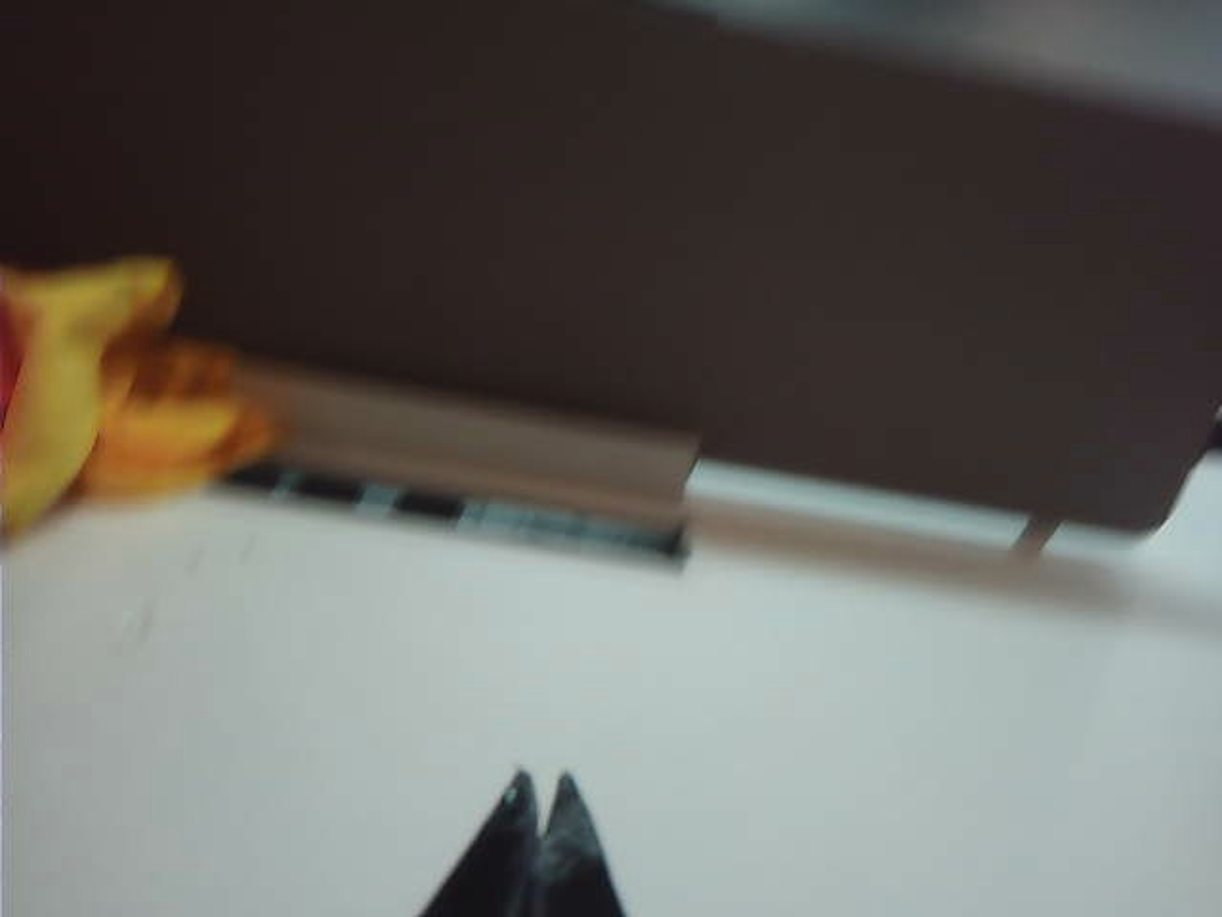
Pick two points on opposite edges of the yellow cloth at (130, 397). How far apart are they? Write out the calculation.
Physical span ≈ 16.9 cm
Edges: (118, 261), (139, 493)
Apparent span = √((139 - 118)² + (493 - 261)²) = 233 px
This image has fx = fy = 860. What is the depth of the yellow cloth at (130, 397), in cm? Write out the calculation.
Depth = focal length × physical span / apparent span = 860 × 16.9 / 233 = 62.4 cm
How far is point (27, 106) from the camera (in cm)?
61.6
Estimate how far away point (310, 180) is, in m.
0.63
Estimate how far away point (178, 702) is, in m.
0.42
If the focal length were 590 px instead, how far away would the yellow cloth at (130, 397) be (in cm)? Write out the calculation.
Depth = focal length × physical span / apparent span = 590 × 16.9 / 233 = 42.8 cm
